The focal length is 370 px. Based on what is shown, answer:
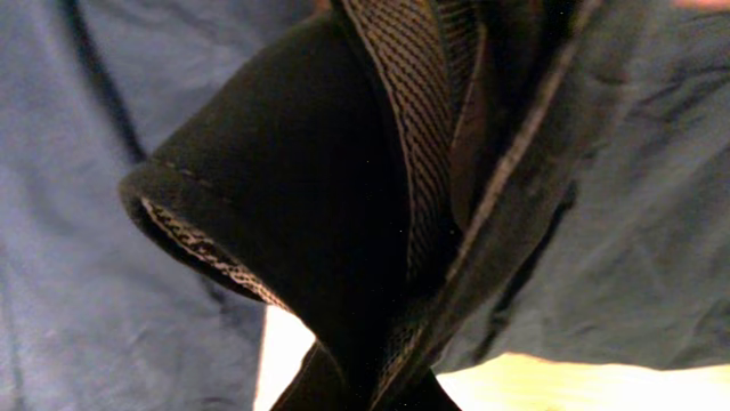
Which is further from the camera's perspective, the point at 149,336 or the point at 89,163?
the point at 149,336

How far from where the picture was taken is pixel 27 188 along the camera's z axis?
184mm

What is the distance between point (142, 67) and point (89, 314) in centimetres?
14.6

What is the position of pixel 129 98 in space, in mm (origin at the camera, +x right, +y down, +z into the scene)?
(-120, -54, 184)

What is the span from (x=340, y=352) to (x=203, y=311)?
7.01 inches

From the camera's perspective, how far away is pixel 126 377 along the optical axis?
22.7 cm

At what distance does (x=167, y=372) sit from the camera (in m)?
0.232

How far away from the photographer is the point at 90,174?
187 millimetres

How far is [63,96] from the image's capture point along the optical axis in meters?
0.173

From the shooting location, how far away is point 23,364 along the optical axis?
213mm

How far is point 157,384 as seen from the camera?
232 millimetres

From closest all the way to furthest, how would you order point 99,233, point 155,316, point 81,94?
point 81,94
point 99,233
point 155,316

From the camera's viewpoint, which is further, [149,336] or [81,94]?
[149,336]

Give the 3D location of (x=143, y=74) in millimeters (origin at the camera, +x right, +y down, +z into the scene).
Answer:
(-113, -66, 184)

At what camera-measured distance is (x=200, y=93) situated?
0.635 ft

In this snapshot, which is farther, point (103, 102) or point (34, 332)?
point (34, 332)

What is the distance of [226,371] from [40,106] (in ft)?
0.588

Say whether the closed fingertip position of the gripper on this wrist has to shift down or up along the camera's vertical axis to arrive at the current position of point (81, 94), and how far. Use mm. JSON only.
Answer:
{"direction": "up", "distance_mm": 87}

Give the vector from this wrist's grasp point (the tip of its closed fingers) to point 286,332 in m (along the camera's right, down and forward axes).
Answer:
(-0.057, 0.056, 0.168)

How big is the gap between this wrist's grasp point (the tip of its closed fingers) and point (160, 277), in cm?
16.6

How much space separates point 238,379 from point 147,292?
0.082m

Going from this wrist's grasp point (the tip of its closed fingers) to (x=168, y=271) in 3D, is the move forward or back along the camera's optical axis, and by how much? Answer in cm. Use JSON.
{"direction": "forward", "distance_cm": 11.5}

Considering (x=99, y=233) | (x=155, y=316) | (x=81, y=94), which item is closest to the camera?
(x=81, y=94)

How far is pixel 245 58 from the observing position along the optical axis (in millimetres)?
197

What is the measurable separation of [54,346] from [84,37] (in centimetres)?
17.6

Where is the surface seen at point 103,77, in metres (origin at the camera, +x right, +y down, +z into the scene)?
(-0.128, -0.062, 0.177)

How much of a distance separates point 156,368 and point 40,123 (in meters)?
0.153
